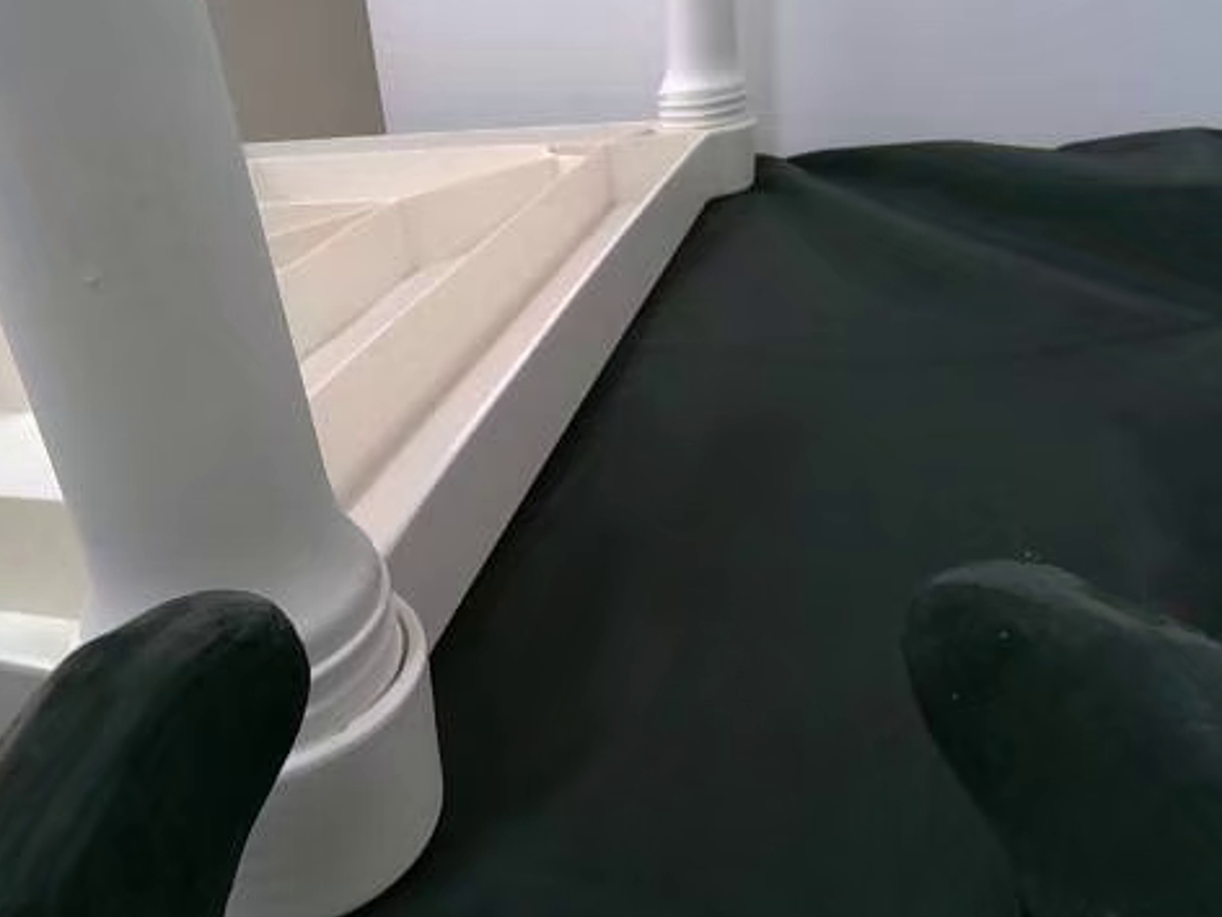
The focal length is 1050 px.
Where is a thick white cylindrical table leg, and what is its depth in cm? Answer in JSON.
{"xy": [55, 34], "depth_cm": 12.1}
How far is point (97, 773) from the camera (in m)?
0.067
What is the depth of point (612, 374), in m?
0.359
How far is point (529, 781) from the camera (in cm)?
18.6
